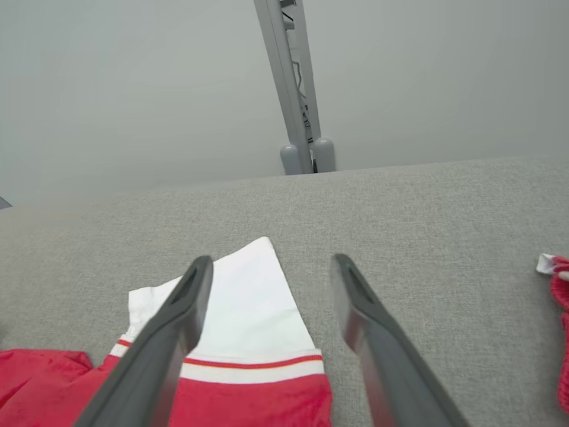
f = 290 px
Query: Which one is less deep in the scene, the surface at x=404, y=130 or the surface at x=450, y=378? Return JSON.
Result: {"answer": "surface at x=450, y=378"}
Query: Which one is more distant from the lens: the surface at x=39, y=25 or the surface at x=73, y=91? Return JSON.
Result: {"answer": "surface at x=73, y=91"}
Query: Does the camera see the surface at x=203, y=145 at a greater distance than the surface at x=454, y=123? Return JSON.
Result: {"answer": true}
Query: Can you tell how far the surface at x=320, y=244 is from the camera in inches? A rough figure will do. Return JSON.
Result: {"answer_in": 10}
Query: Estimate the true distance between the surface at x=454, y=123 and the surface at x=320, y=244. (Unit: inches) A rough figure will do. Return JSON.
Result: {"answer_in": 16}
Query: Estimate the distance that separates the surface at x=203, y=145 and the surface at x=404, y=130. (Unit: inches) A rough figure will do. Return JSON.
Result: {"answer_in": 16}
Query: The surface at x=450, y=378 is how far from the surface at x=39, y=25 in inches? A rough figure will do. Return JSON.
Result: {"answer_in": 28}
